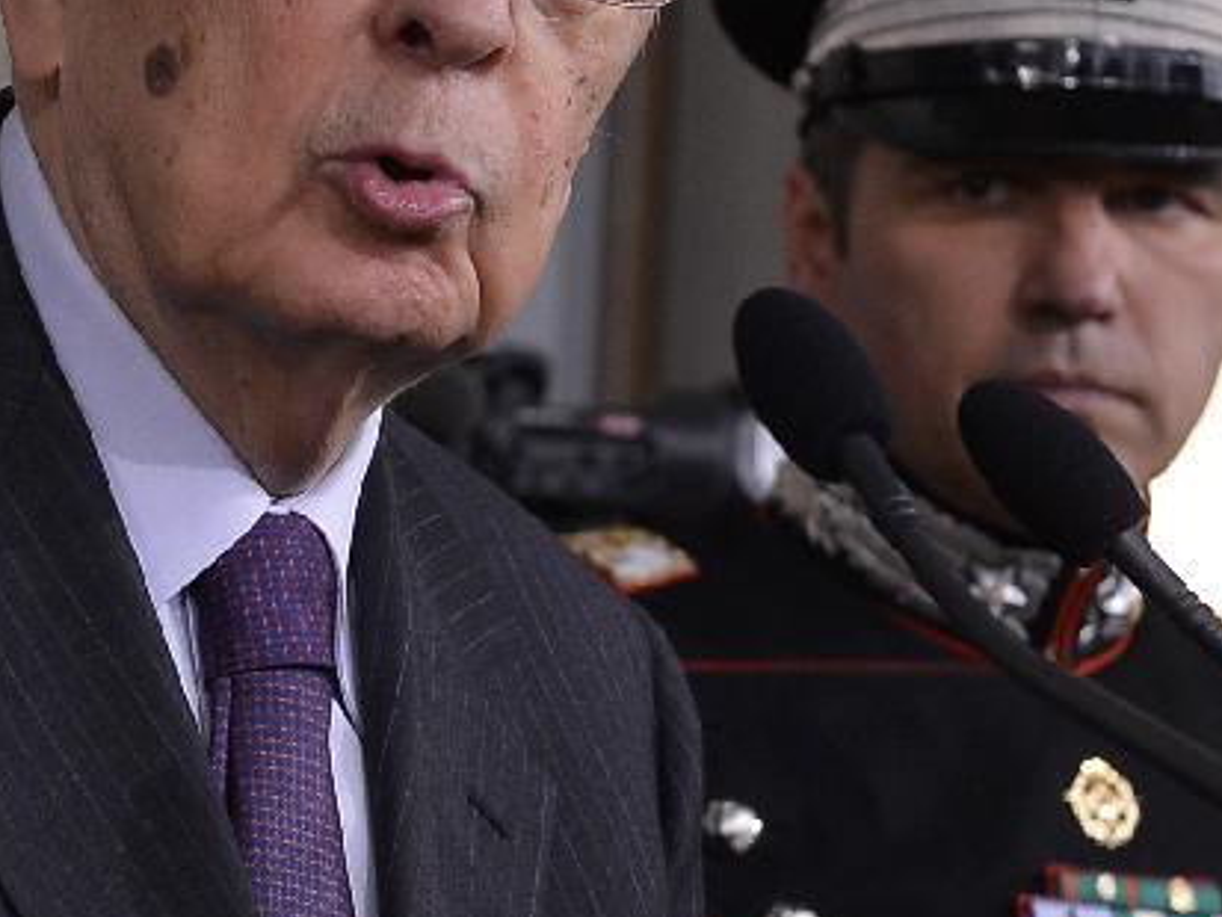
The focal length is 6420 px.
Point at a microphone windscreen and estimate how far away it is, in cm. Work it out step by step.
Position in the image: (1048, 468)
Edges: (969, 391), (1116, 536)
Size in pixels = sqrt((1116 - 969)**2 + (536 - 391)**2) = 206 px
True size ~ 5.6 cm
Distance from the camera = focal length * true size / size in pixels = 6420 * 5.6 / 206 = 174.5 cm
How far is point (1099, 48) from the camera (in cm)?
233.1
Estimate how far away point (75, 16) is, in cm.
183.7
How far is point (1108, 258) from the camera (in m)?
2.309
